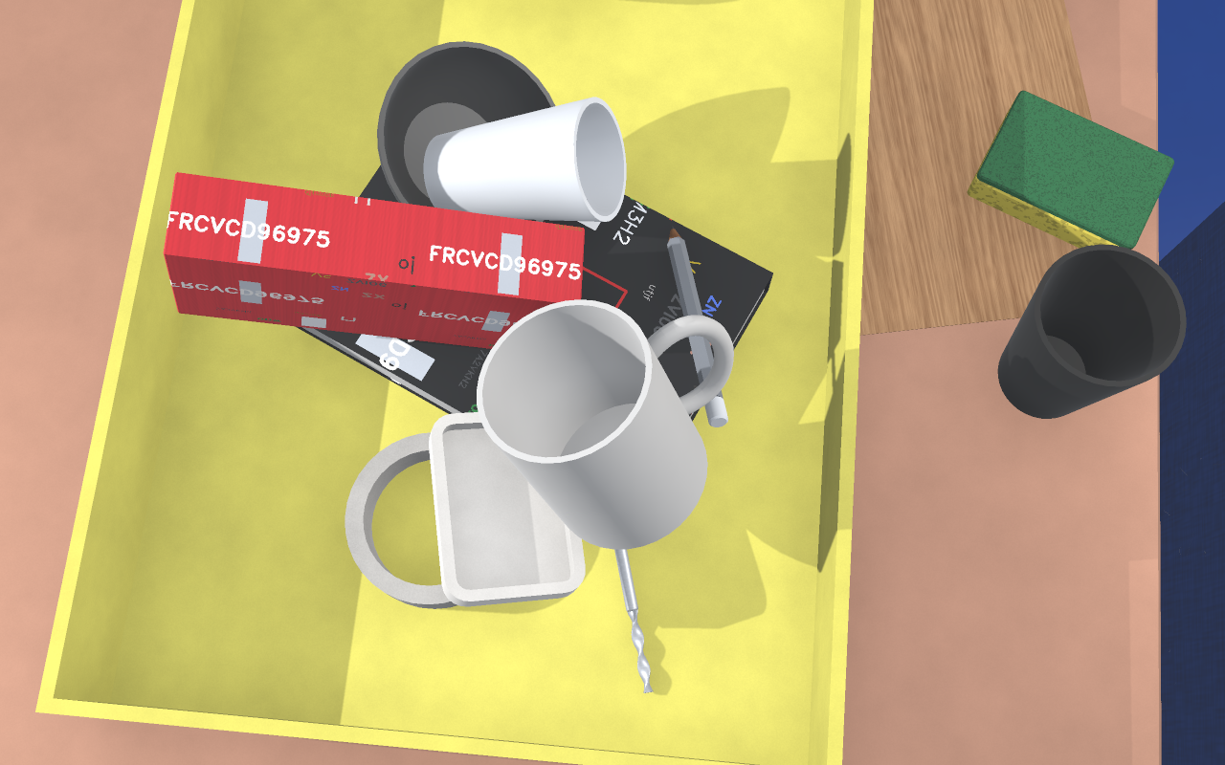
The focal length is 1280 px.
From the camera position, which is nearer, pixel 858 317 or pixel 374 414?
pixel 858 317

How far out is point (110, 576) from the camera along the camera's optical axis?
27.44 inches

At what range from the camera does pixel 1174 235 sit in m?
1.532

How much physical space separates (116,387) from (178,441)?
7.4cm

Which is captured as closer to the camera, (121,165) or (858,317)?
(858,317)

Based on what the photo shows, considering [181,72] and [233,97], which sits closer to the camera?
[181,72]

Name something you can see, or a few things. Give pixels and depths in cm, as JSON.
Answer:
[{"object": "sponge", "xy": [1070, 175], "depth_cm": 75.5}, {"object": "cup", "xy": [1093, 331], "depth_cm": 72.8}]

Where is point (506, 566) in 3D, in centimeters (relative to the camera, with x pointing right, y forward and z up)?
(-5.6, 67.8, -9.7)

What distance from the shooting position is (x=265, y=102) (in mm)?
809

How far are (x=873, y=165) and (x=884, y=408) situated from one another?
155mm

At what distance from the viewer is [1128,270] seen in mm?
668

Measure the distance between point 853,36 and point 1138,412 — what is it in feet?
0.908

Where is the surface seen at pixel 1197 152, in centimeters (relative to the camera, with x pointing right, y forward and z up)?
(71.2, 156.0, 28.0)

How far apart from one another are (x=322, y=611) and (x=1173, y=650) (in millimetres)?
990

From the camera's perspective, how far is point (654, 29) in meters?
0.818

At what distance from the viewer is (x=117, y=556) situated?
703 millimetres

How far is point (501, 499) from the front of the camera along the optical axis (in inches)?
27.18

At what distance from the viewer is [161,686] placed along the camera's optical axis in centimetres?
71.2
